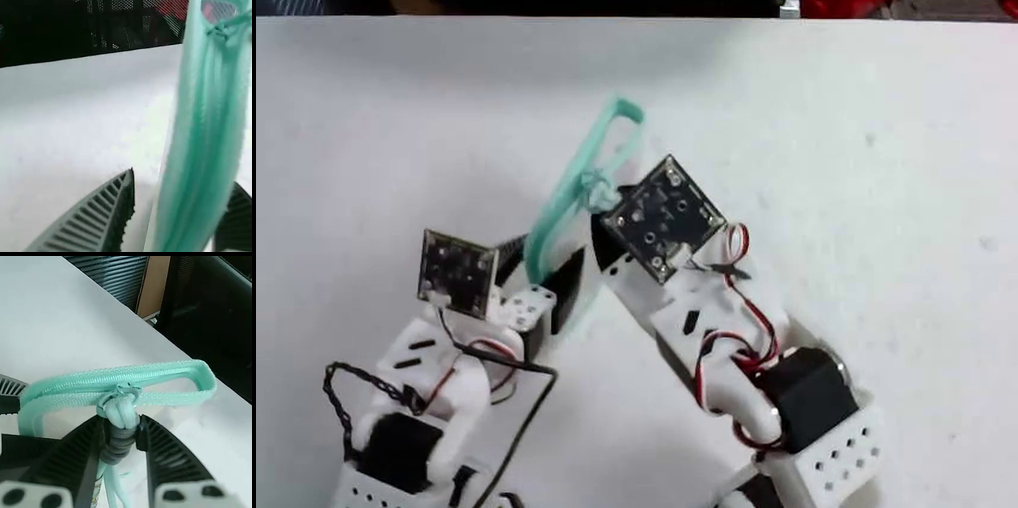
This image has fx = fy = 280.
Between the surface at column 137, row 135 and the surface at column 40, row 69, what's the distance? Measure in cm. Approx. 22.7 centimeters
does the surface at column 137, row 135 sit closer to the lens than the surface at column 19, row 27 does Yes
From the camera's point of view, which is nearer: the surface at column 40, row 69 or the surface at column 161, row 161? The surface at column 161, row 161
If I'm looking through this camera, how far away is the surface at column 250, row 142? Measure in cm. Approx. 33.3 centimeters
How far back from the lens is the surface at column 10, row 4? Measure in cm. Approx. 55.0 centimeters
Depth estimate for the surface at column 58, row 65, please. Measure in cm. Approx. 48.5 centimeters
